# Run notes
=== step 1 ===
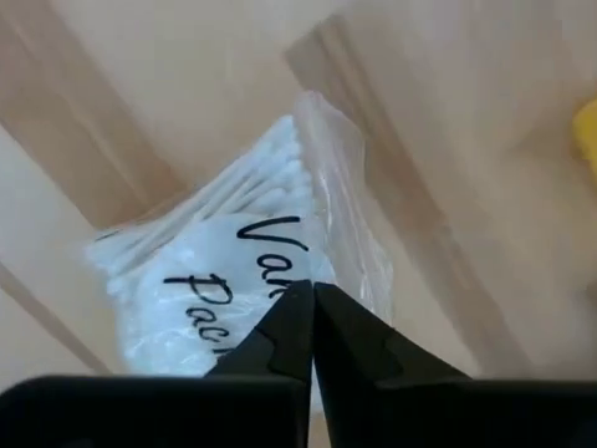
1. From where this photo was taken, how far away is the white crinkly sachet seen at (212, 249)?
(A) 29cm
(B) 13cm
B
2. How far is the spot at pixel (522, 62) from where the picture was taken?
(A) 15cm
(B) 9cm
A
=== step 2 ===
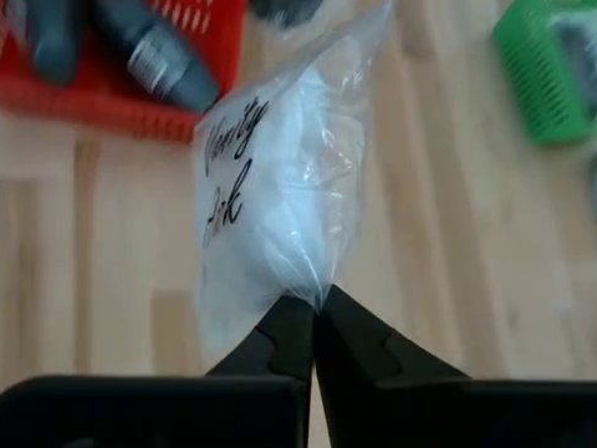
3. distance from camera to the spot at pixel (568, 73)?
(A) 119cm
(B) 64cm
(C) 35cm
C
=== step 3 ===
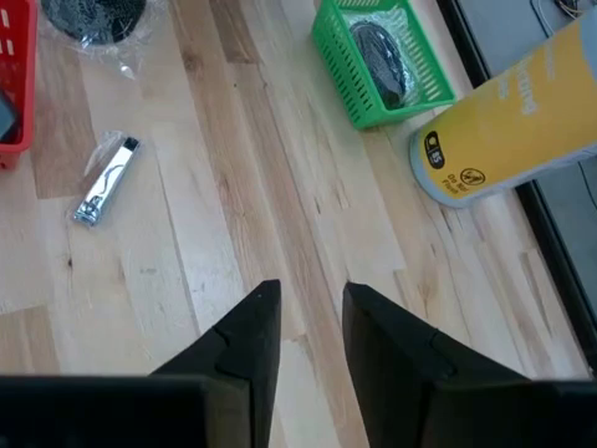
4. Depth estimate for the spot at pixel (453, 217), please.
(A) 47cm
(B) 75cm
A
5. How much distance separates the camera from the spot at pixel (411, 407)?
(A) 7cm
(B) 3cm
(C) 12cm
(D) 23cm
A
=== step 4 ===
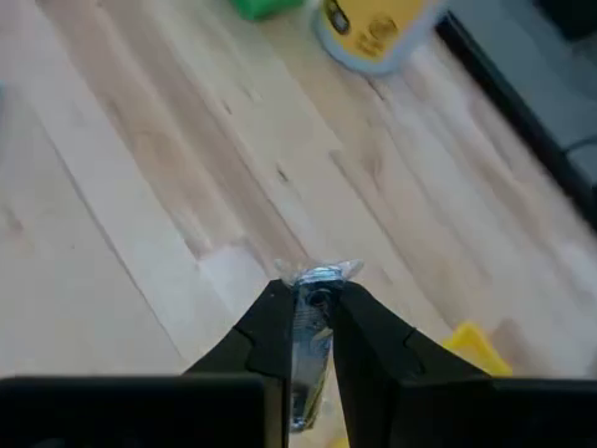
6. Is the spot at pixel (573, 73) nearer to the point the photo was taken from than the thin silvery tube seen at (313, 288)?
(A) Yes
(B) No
B
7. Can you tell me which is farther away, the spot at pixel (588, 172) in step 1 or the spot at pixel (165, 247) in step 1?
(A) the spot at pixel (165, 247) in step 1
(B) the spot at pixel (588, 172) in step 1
B
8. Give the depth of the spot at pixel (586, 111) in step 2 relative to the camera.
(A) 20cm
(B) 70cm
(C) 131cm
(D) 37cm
D
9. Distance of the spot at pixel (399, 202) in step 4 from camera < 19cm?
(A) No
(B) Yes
A
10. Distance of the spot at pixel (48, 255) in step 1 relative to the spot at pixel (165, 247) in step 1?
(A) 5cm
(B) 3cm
A
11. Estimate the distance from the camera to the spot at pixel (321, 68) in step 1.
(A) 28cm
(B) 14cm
B
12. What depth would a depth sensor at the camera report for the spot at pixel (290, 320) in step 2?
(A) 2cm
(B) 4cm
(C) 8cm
C
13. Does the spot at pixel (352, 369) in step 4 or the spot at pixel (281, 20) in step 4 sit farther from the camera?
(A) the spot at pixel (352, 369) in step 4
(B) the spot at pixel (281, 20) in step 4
B
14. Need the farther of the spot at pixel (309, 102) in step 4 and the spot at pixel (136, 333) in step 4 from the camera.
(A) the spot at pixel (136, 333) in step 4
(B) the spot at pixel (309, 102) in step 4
B
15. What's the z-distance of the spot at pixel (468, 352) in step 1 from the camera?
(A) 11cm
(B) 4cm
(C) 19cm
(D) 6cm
C
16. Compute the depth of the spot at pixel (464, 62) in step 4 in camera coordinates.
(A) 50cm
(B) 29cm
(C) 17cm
A
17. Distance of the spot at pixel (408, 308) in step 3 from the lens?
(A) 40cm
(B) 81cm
A
